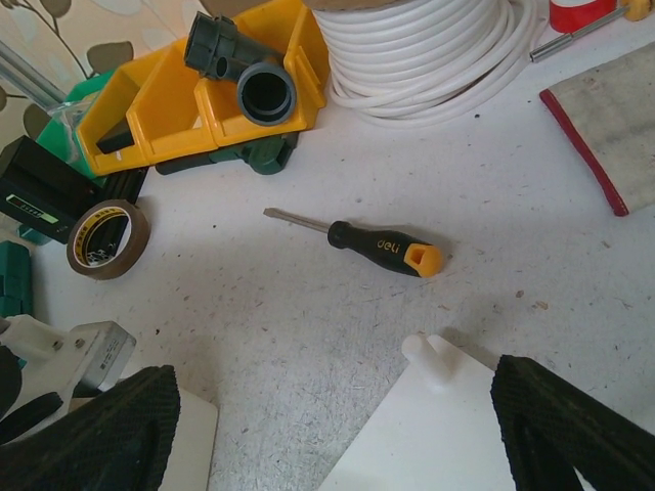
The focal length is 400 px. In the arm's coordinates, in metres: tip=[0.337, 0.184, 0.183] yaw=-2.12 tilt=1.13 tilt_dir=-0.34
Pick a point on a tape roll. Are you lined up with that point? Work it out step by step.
Tape roll: pixel (113, 268)
Going straight down, the gripper lands at: (458, 462)
Gap right in the picture ≈ -0.348 m
Gap up in the picture ≈ 0.211 m
Picture right, in the arm's axes = (cos(yaw), sin(yaw)) = (cos(-2.12), sin(-2.12)) = (-0.522, -0.853)
Picture up, in the arm's axes = (-sin(yaw), cos(yaw)) = (0.853, -0.522)
Move = gap right · picture right + gap up · picture up = -0.348 · (-0.522, -0.853) + 0.211 · (0.853, -0.522) = (0.362, 0.187) m
New position = tip + move = (0.337, 0.184) + (0.362, 0.187) = (0.699, 0.371) m
Distance to move = √(0.362² + 0.187²) = 0.407 m
Lined up (within 0.02 m)? 0.407 ≥ 0.02, so no
